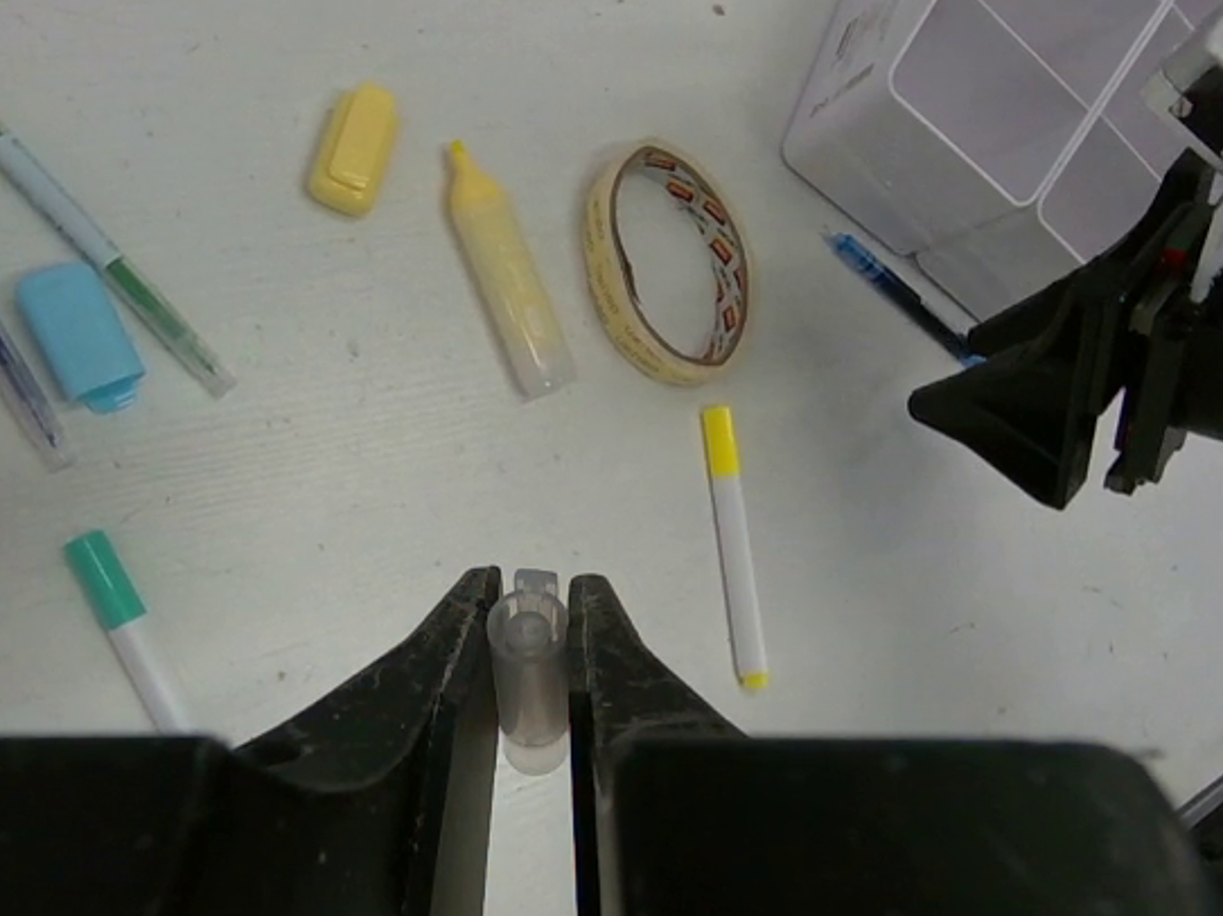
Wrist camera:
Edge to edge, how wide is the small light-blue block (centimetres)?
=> 2
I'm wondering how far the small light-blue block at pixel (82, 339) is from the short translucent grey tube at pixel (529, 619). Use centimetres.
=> 21
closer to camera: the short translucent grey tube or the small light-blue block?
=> short translucent grey tube
